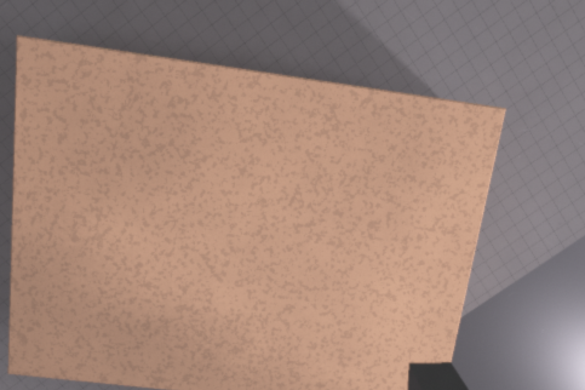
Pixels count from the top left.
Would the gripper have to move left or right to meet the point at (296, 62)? right
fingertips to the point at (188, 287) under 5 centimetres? no
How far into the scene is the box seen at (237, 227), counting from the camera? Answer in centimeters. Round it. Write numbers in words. twenty-two centimetres
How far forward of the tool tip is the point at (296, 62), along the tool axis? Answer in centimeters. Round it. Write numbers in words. eighteen centimetres
